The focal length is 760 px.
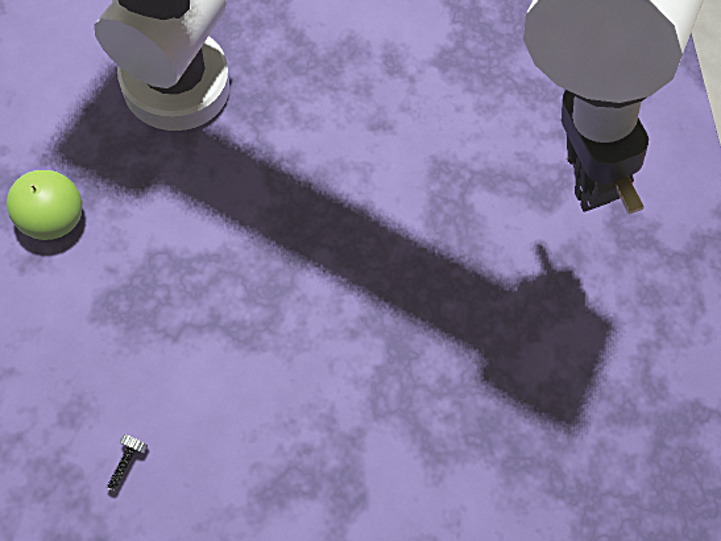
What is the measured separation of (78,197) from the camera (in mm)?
723

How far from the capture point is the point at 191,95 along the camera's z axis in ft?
2.554

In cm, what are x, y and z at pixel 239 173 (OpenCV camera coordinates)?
(-12.6, -10.0, 79.1)

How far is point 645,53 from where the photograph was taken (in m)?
0.400

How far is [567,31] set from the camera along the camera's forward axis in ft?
1.349

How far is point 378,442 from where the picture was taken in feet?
2.310

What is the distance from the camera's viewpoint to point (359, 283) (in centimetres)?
76.0

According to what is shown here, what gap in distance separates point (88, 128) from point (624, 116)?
0.541 metres

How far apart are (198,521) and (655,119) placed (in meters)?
0.650

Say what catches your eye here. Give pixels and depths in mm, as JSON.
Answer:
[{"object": "bolt", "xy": [125, 458], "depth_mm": 662}]

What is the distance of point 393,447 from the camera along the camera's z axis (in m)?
0.704

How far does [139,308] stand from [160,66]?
226 millimetres

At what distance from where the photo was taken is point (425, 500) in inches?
27.13

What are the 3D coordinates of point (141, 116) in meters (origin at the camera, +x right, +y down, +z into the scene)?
(-0.226, -0.159, 0.789)
